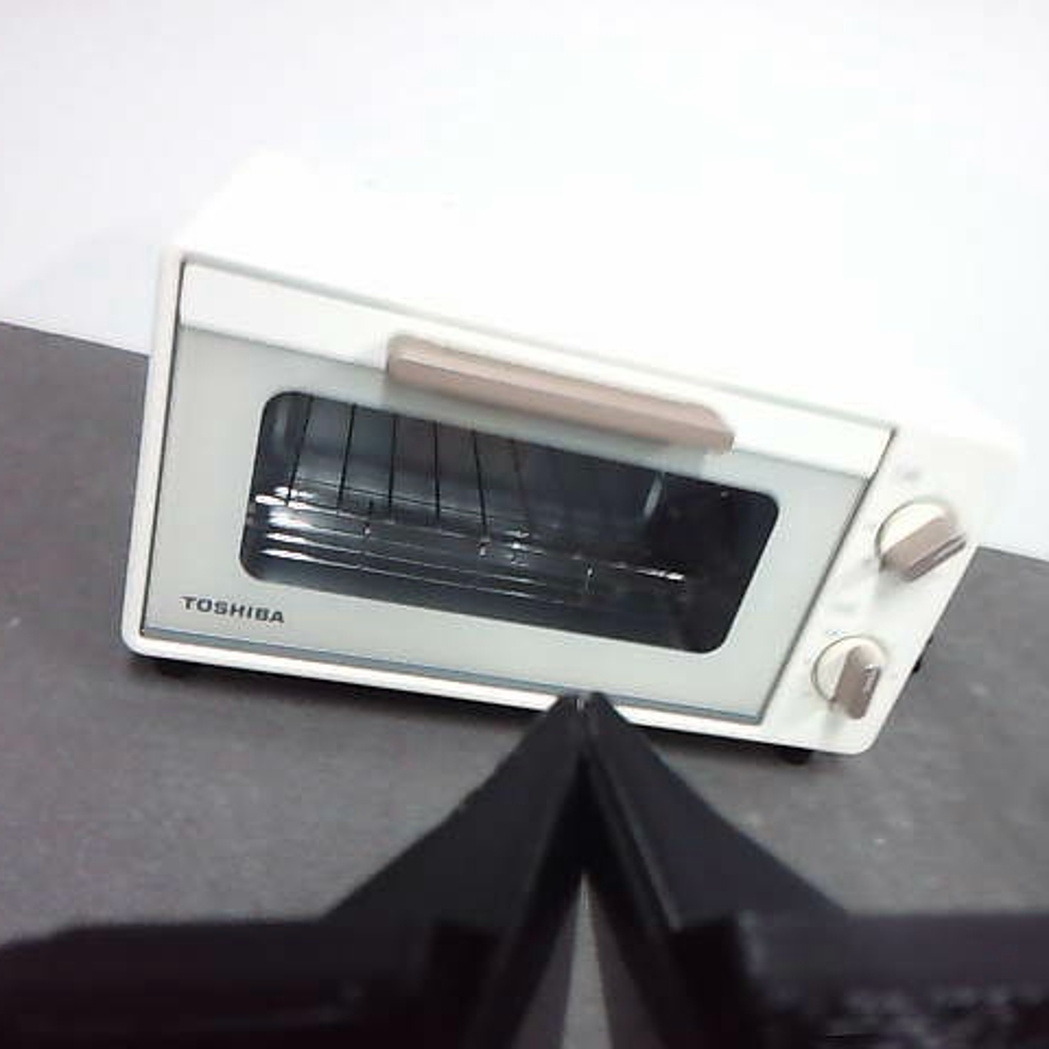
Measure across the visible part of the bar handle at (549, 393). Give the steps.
Real size ~ 13.5 cm
Opposite edges: (386, 355), (733, 437)
Size in pixels = sqrt((733 - 386)**2 + (437 - 355)**2) = 357 px
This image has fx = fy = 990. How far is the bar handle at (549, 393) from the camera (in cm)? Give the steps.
Depth = focal length * real size / size in pixels = 990 * 13.5 / 357 = 37.4 cm
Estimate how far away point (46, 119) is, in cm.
68.6
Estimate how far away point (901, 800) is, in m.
0.528
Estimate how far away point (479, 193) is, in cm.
73.5
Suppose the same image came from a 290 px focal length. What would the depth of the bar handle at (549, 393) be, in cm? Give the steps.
Depth = focal length * real size / size in pixels = 290 * 13.5 / 357 = 11.0 cm
